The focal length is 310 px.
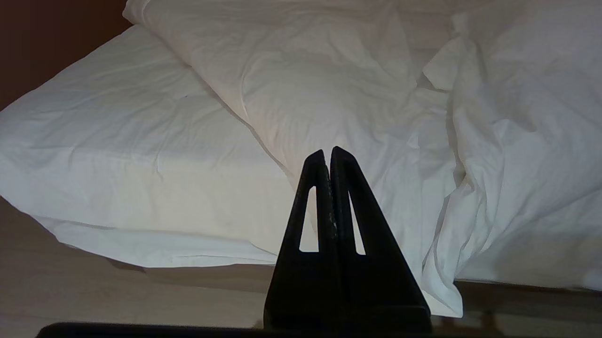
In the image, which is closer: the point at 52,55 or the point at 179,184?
the point at 179,184

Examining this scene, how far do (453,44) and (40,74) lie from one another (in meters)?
1.72

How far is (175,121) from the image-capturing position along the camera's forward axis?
54.0 cm

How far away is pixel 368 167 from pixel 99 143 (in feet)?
1.50

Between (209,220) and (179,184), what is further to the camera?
(209,220)

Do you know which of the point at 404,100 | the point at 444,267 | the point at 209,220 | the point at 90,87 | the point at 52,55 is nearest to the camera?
the point at 444,267

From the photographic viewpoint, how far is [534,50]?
0.51 meters

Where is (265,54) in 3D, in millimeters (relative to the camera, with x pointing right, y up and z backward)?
(-60, 197, -512)

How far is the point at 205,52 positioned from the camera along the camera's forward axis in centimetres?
55.6

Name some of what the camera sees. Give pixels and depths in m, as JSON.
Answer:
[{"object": "duvet", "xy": [441, 282], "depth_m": 0.351}]

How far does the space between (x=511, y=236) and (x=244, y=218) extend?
442 mm

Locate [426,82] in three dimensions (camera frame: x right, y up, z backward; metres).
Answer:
(0.224, 0.161, -0.549)

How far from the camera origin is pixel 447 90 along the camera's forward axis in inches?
20.48

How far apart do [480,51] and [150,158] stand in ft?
2.08

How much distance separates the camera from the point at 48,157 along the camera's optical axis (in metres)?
0.55

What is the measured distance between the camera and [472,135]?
408mm

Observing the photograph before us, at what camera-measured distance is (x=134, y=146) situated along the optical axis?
1.694 feet

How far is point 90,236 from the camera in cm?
65.0
